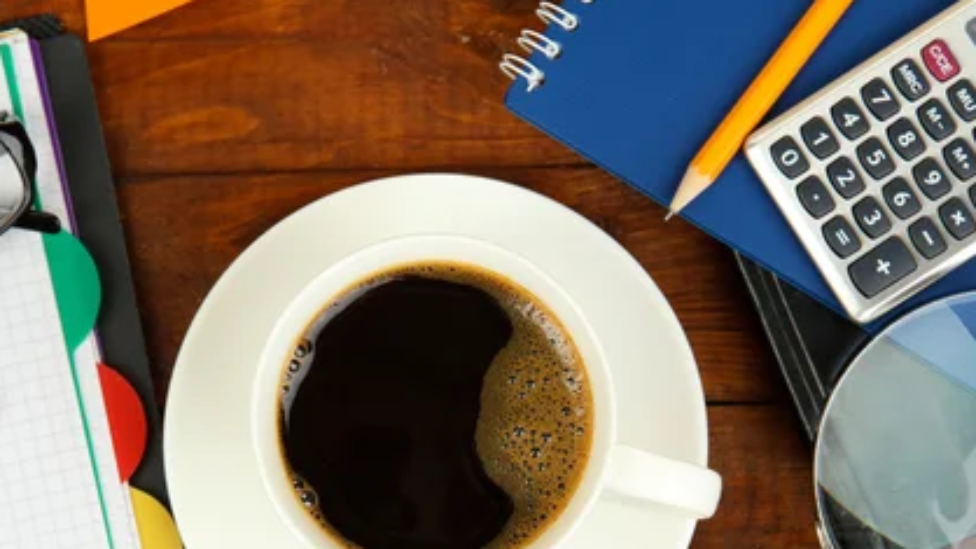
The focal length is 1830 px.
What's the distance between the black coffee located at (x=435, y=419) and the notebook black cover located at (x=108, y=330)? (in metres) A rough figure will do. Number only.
0.09

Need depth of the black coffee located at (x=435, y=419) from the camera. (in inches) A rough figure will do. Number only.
19

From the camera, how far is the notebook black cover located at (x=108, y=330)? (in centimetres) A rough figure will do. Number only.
49

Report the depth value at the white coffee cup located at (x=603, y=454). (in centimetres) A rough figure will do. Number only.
43

